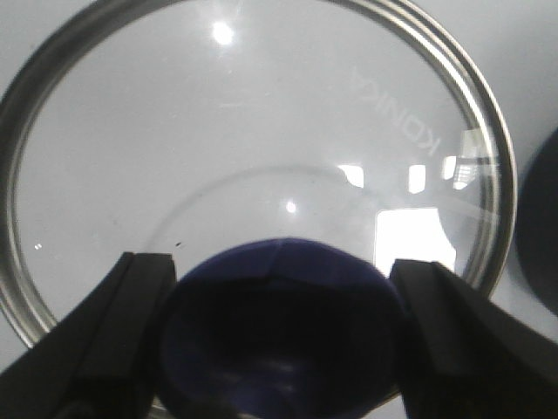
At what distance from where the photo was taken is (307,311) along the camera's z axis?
92 millimetres

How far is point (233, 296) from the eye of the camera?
0.090 m

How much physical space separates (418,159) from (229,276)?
0.187 m

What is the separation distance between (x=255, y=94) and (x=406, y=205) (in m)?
0.111

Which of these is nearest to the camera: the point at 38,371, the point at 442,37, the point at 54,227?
the point at 38,371

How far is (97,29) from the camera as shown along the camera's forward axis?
19.4 centimetres

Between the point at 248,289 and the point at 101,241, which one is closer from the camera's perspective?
the point at 248,289

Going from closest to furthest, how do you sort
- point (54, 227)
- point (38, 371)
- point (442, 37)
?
point (38, 371) → point (442, 37) → point (54, 227)

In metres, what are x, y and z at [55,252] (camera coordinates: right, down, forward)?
(-0.126, 0.035, 0.243)

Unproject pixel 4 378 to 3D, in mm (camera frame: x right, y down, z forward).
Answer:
(-44, 30, 68)

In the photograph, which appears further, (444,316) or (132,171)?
(132,171)

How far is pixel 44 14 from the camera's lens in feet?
0.731

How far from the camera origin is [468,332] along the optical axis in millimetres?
85

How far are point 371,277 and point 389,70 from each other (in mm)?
180

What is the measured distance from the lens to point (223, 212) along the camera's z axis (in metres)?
0.253

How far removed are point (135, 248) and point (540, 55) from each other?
262 mm

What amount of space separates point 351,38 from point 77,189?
0.573 ft

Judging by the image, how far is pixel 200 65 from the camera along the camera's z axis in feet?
0.773

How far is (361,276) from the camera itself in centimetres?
9.3

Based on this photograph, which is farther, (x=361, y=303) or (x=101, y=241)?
(x=101, y=241)

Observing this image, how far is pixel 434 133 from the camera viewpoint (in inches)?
9.70

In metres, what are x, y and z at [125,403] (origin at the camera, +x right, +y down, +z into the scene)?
(-0.026, 0.036, 0.074)
